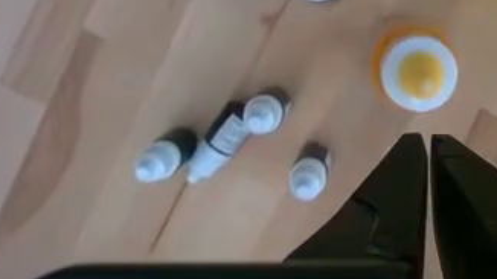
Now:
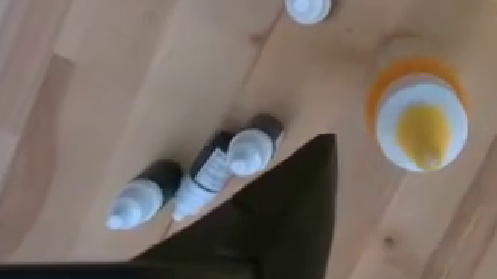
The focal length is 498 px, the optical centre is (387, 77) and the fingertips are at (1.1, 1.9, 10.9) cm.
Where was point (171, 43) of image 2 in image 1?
[191, 22]
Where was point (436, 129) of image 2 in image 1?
[433, 73]
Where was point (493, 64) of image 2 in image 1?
[478, 44]
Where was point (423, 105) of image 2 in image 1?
[422, 54]
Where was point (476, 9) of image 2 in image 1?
out of view
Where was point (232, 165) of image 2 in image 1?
[249, 123]
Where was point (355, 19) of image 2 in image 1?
[357, 1]
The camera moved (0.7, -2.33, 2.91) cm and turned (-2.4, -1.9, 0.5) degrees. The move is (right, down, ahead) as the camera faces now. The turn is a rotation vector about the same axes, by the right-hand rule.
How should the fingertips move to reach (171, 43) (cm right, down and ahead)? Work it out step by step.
Same point in image 1: (191, 22)
Lens distortion: small
Without the rotation = (191, 22) rotated by (2.4, 1.9, -0.5) degrees = (208, 3)
Parallax in y = 3 − 43 = -40 px
Pixels from centre = 3 − 77 = -74 px
Depth = (focal length × move down − pixels from centre × move ahead) / parallax = (498 × (-2.33) − (-74) × 2.91) / (-40) = (-1160.34 − (-215.34)) / (-40) = -945 / (-40) = 23.6 cm
Right of the camera = (x − centre x) × depth / focal length = (171 − 387) × 23.6 / 498 = -10.2 cm
Down from the camera = (y − centre y) × depth / focal length = (43 − 77) × 23.6 / 498 = -1.6 cm
Offset = (right, down, depth) − fingertips = (-10.2, -1.6, 23.6) − (1.1, 1.9, 10.9) = (-11.3, -3.5, 12.7) cm
Between the fingers? no
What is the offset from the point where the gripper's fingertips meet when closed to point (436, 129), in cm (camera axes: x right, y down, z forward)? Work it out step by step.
Same point in image 1: (433, 73)
Lens distortion: small
Without the rotation = (433, 73) rotated by (2.4, 1.9, -0.5) degrees = (450, 52)
Parallax in y = 52 − 129 = -77 px
Pixels from centre = 52 − 77 = -25 px
Depth = (focal length × move down − pixels from centre × move ahead) / parallax = (498 × (-2.33) − (-25) × 2.91) / (-77) = (-1160.34 − (-72.75)) / (-77) = -1087.59 / (-77) = 14.1 cm
Right of the camera = (x − centre x) × depth / focal length = (436 − 387) × 14.1 / 498 = 1.4 cm
Down from the camera = (y − centre y) × depth / focal length = (129 − 77) × 14.1 / 498 = 1.5 cm
Offset = (right, down, depth) − fingertips = (1.4, 1.5, 14.1) − (1.1, 1.9, 10.9) = (0.3, -0.4, 3.2) cm
Between the fingers? no
